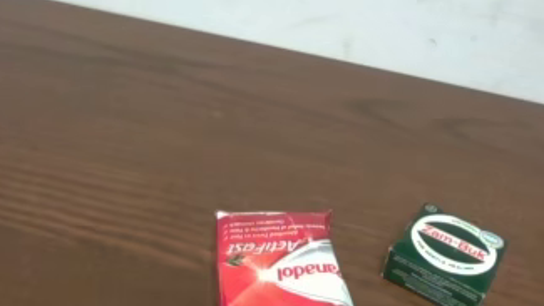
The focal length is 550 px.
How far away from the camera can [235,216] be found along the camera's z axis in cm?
31.6

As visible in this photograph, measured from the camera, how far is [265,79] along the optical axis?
55.1 cm

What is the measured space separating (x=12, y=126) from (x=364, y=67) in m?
0.338

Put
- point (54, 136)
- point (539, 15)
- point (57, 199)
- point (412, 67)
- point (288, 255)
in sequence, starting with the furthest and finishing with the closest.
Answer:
point (412, 67) > point (539, 15) > point (54, 136) > point (57, 199) > point (288, 255)

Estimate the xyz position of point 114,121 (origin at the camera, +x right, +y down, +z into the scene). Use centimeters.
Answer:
(-12.2, -2.4, 46.3)

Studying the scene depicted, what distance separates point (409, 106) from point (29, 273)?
36.1cm

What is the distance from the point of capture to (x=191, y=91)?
1.695ft

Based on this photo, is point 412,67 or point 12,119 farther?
point 412,67

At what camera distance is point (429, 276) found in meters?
0.308

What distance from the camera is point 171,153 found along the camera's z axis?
1.414 ft

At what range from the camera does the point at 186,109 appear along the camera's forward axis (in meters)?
0.489

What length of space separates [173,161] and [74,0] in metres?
0.321

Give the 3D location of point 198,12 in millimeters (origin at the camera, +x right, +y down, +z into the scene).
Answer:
(-75, -150, 625)

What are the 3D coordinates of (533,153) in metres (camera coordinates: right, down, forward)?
(0.244, -0.001, 0.480)

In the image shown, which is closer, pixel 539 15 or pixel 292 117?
pixel 292 117

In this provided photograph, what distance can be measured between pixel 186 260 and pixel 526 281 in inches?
8.71

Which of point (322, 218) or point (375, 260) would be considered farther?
point (375, 260)

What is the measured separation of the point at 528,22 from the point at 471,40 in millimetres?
59

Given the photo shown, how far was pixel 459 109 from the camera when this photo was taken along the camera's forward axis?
54.1 centimetres

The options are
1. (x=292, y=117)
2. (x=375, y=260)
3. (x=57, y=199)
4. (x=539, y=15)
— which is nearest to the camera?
(x=375, y=260)

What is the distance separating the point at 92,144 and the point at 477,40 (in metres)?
0.385

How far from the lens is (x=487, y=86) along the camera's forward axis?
577 mm

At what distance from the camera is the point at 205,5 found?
61.8cm
